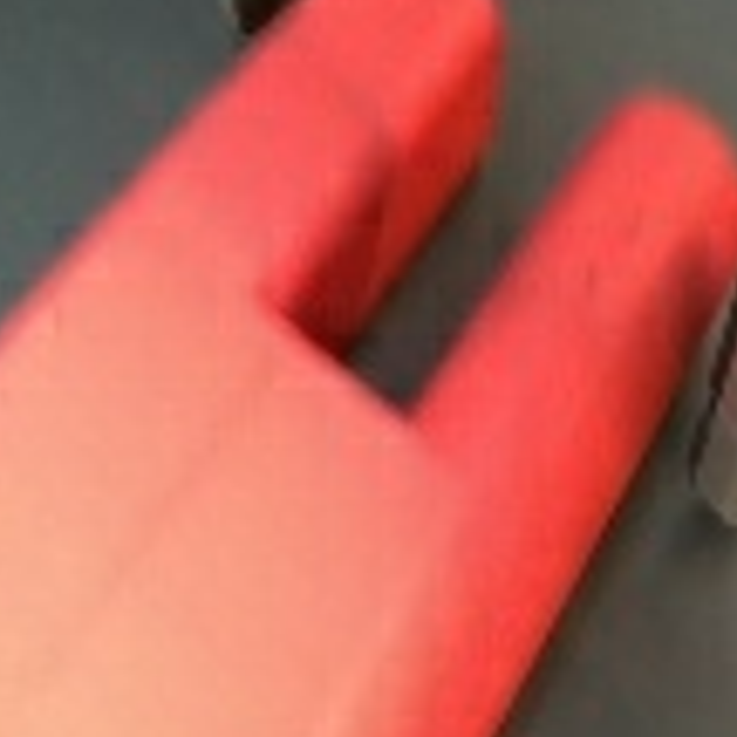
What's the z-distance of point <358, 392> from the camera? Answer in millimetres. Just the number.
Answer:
115
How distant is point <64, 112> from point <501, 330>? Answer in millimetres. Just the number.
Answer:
82
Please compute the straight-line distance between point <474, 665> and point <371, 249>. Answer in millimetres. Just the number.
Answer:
48
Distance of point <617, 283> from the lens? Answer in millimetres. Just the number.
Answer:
123
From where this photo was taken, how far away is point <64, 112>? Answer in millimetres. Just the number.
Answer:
169
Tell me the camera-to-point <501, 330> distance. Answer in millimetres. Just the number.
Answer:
122
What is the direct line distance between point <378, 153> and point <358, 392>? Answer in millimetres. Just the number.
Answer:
29
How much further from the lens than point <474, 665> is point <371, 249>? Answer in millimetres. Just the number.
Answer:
32
